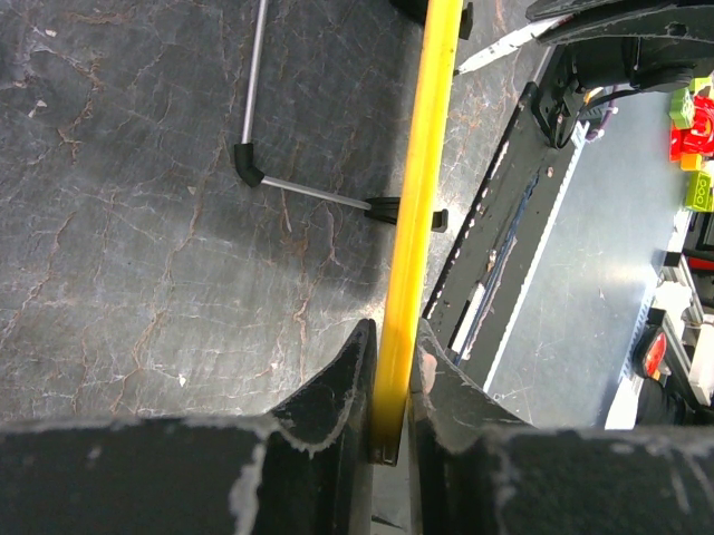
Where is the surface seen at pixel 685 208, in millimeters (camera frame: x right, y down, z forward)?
(625, -111, 864)

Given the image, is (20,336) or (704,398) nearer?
(20,336)

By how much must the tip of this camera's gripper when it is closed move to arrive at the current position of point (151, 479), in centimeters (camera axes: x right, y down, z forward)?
(-2.5, -0.4, -11.4)

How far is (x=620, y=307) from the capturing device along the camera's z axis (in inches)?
27.31

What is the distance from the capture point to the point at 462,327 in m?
0.44

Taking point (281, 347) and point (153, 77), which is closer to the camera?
point (153, 77)

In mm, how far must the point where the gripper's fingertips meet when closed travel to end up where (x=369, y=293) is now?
215

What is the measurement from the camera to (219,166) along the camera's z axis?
0.917ft

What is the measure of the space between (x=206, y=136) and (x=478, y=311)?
0.957ft

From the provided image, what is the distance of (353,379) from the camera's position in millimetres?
98

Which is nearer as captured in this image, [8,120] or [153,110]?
[8,120]

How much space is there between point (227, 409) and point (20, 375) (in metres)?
0.11

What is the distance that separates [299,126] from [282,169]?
30 millimetres

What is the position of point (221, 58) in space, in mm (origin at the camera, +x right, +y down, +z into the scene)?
(-74, -116, 273)

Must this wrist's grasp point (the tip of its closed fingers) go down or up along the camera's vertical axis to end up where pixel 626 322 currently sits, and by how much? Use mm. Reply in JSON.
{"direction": "down", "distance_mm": 67}

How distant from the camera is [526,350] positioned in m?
0.52

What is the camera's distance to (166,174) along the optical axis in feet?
0.86

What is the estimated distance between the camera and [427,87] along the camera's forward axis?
92 mm

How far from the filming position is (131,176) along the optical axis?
0.823 ft

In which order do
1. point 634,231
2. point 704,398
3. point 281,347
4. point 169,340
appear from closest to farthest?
point 169,340 → point 281,347 → point 634,231 → point 704,398

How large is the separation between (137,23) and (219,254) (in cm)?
12.3

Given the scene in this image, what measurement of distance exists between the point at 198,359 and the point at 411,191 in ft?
0.74

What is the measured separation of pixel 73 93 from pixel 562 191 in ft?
1.57

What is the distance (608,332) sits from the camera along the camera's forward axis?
26.50 inches

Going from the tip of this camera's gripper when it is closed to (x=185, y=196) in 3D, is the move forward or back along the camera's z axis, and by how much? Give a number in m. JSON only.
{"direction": "forward", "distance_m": 0.120}

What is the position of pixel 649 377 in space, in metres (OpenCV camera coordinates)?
(0.482, 0.181, 0.753)

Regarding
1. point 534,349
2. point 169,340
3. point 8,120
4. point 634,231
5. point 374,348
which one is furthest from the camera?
point 634,231
